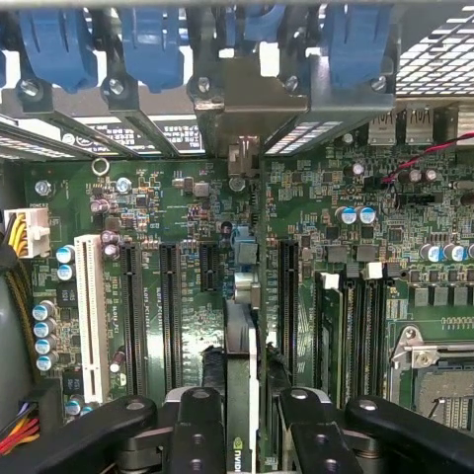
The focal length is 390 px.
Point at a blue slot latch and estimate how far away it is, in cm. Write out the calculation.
Position in the image: (142, 44)
Edge pixels: (124, 52), (179, 47)
Size in pixels = sqrt((179 - 124)^2 + (52 - 47)^2) = 55 px
Physical size ≈ 1.1 cm
Depth = focal length * physical size / size in pixels = 390 * 1.1 / 55 = 7.8 cm
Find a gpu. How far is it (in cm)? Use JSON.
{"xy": [238, 395], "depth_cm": 12.7}
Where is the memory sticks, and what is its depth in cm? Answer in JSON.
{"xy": [333, 337], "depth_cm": 20.5}
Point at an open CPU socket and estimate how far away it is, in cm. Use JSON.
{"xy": [464, 380], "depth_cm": 21.1}
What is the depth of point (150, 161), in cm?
19.8
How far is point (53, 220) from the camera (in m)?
0.20
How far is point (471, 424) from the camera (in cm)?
21.4
